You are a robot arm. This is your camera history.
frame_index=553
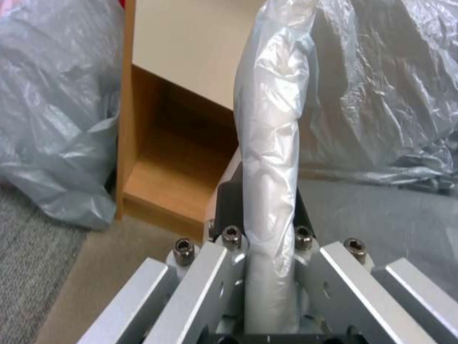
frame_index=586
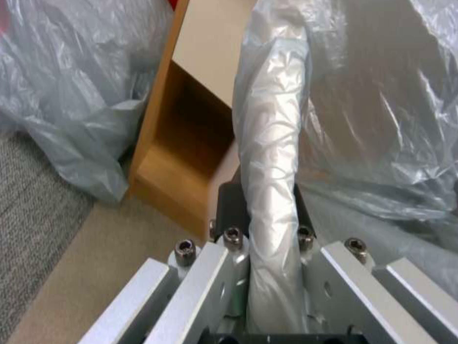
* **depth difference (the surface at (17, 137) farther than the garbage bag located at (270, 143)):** 13.8 inches.
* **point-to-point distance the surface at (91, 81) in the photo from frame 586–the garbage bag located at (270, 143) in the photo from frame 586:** 15.7 inches.
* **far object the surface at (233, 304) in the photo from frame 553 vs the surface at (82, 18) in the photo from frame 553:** The surface at (82, 18) in the photo from frame 553.
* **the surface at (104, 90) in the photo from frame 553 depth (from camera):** 17.1 inches.
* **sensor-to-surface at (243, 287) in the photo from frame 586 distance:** 3.9 inches.
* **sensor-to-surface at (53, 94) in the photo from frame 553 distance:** 15.3 inches.
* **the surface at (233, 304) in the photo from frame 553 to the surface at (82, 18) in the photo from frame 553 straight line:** 18.2 inches.
